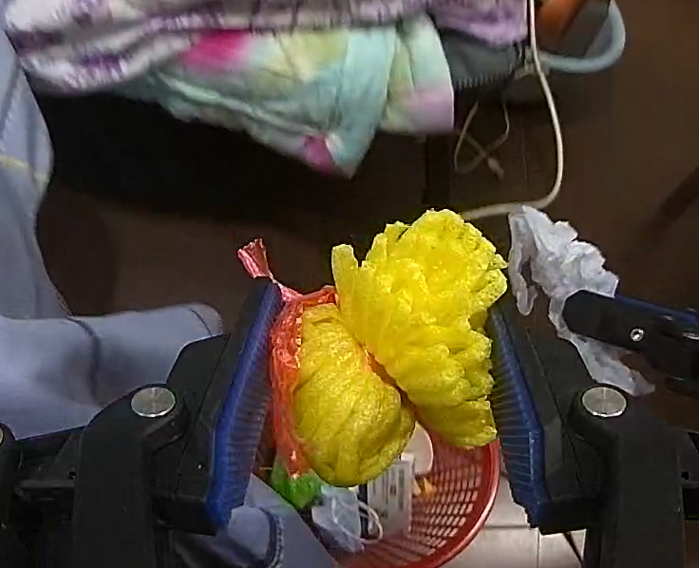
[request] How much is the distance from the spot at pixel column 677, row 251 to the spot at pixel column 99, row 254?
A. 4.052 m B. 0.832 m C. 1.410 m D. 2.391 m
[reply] B.
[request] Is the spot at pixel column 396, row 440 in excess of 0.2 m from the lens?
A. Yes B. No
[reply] B.
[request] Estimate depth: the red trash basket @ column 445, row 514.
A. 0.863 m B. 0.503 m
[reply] B.
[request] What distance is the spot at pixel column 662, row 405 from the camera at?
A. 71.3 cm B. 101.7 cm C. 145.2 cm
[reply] A.
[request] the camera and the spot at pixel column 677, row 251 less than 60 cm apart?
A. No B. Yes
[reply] A.
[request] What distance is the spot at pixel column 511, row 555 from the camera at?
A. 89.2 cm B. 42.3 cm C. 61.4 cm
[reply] C.
